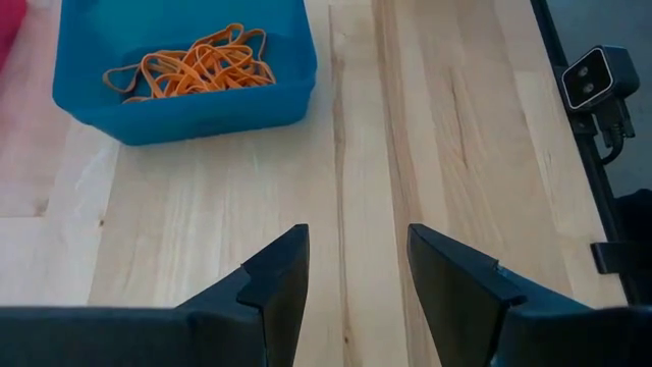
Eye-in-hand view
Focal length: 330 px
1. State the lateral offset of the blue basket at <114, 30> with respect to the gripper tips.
204 mm to the left, roughly.
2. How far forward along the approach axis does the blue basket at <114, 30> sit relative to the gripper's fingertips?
Around 227 mm to go.
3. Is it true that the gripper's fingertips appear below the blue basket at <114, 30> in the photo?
Yes.
